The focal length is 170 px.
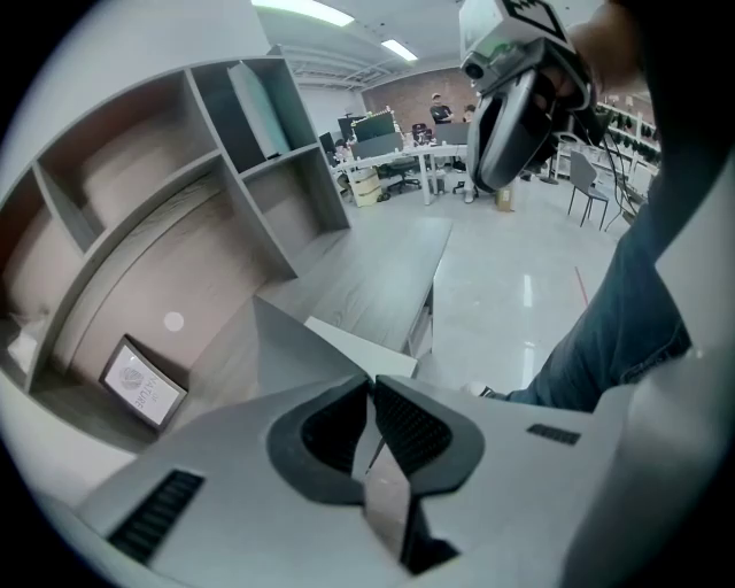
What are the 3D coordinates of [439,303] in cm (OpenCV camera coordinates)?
(47.3, 7.8, 111.8)

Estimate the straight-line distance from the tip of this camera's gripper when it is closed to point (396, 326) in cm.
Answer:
15.9

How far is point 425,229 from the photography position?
0.44 metres

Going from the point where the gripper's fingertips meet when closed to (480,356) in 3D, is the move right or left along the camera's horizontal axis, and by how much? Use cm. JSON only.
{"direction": "right", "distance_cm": 59.6}

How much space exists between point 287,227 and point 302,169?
20.0cm

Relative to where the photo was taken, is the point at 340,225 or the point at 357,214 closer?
the point at 340,225

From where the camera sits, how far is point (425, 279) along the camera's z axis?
1.040 ft

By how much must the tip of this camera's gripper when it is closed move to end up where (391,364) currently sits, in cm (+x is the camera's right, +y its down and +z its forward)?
(2.1, 4.3, 10.9)

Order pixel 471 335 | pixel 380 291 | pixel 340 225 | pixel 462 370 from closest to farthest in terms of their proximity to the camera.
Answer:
pixel 380 291 → pixel 340 225 → pixel 462 370 → pixel 471 335

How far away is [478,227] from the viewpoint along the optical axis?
1581mm

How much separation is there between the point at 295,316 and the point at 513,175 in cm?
39.0

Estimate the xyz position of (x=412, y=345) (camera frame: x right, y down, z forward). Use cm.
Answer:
(14.9, 18.1, 56.6)

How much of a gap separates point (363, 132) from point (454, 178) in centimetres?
200.6

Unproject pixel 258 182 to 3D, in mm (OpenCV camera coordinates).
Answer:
(-314, -315, 393)

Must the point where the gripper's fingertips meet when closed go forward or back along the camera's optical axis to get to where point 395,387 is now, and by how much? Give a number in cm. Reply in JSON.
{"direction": "back", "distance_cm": 1.9}

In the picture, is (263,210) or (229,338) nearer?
(229,338)

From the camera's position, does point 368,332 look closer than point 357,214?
Yes

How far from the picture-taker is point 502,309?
0.94 metres

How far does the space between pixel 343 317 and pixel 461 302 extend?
3.318 ft

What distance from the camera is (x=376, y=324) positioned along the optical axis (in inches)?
10.98

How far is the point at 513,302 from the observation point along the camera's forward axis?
3.103ft

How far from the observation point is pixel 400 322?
27.0cm

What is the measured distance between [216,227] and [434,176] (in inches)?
113.63

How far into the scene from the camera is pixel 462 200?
83.13 inches

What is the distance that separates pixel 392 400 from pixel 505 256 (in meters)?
1.65

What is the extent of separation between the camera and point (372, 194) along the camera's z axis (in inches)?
106.99

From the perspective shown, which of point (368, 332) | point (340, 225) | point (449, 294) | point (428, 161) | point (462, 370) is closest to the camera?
point (368, 332)
